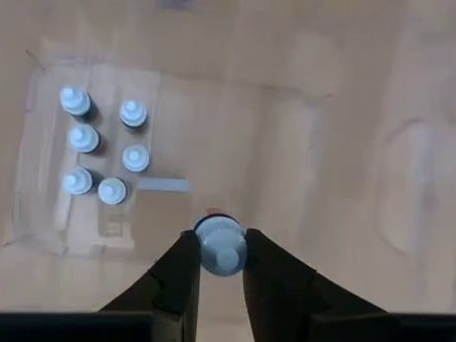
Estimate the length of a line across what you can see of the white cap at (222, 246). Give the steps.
Physical size ≈ 2.0 cm
Edges: (216, 215), (229, 275)
Size in the image = √((229 - 216)² + (275 - 215)²) = 61 px
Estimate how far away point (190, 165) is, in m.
0.27
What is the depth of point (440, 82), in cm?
29.1
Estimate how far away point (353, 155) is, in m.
0.28
